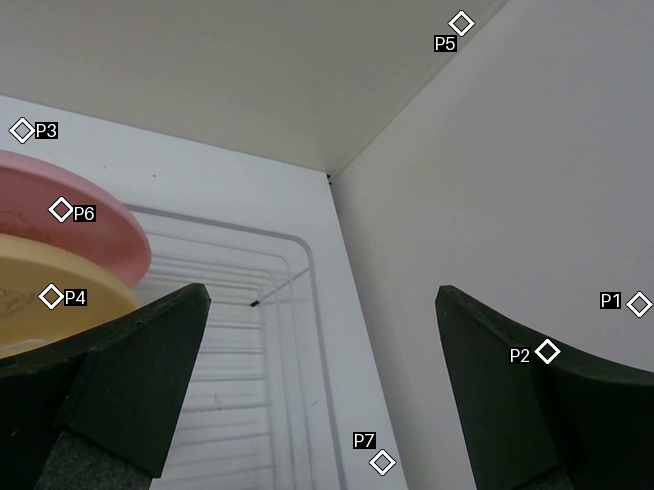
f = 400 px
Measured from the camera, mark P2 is 8 cm away.
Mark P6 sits 26 cm from the camera.
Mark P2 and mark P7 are 48 cm apart.
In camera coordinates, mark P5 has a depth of 50 cm.
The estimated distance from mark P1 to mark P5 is 38 cm.
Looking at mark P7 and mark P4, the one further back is mark P7.
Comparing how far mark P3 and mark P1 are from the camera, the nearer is mark P1.
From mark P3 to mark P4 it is 30 cm.
